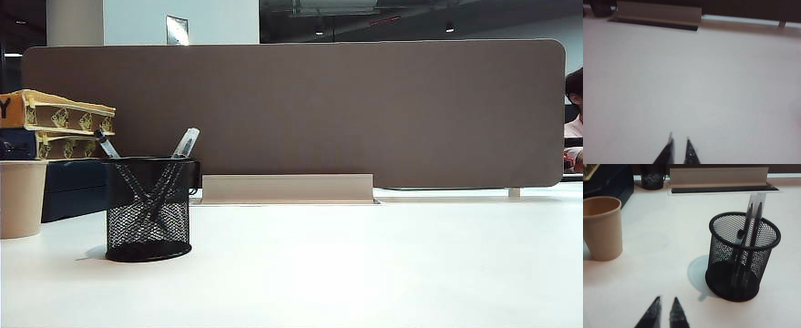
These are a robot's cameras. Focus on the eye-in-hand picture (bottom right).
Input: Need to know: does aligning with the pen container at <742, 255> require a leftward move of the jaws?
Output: no
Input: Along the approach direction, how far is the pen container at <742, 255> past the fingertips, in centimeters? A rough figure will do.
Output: roughly 11 centimeters
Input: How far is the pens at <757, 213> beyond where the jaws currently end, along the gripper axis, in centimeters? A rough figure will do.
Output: roughly 18 centimeters
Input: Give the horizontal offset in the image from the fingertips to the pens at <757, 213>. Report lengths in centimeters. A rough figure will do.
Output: right: 11 centimeters
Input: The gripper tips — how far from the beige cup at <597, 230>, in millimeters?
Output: roughly 231 millimeters
